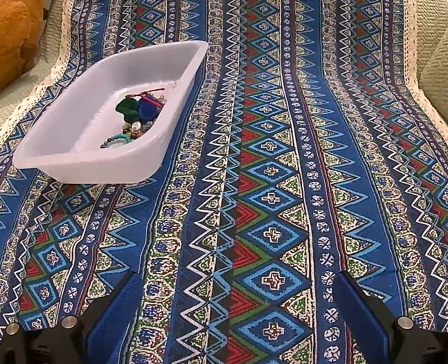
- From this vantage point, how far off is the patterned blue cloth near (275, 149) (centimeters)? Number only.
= 24.2
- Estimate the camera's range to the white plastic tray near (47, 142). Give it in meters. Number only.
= 0.239
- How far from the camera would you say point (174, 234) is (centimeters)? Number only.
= 18.5
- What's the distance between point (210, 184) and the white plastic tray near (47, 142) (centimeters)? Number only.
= 22.6
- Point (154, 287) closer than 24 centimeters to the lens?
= yes
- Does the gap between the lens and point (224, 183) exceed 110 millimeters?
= yes
